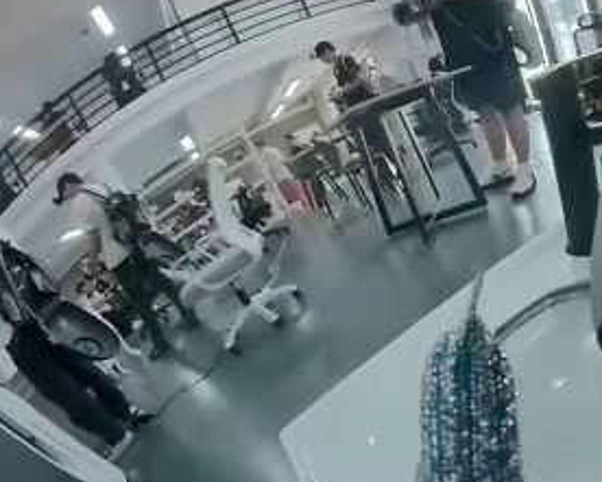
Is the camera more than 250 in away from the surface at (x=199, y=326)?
no
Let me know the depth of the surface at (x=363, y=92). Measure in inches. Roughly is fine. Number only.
144
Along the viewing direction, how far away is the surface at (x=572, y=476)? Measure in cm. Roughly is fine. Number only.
10
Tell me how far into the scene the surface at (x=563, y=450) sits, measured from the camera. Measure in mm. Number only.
114
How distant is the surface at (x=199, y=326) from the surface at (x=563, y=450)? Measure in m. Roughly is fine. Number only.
2.97
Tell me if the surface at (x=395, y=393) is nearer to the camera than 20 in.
yes
